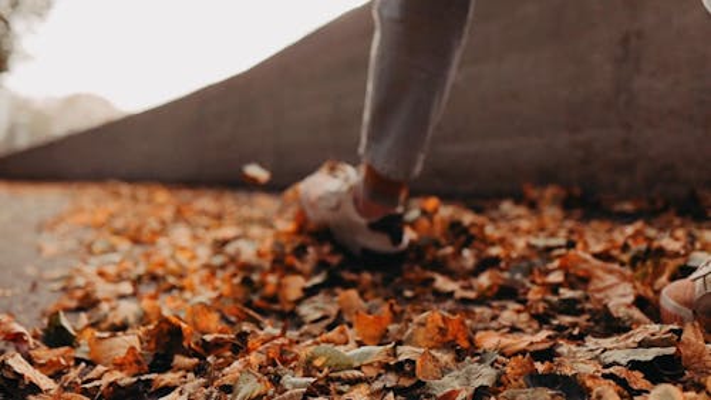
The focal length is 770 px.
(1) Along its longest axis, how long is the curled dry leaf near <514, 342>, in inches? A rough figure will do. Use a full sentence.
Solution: Judging from the image, the curled dry leaf near <514, 342> is about 4 in long.
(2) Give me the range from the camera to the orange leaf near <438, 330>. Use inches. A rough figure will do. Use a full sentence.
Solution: In camera coordinates, the orange leaf near <438, 330> has a depth of 42 in.
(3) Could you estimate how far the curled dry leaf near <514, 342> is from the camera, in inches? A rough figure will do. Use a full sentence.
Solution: Looking through the camera, the curled dry leaf near <514, 342> is about 41 in away.
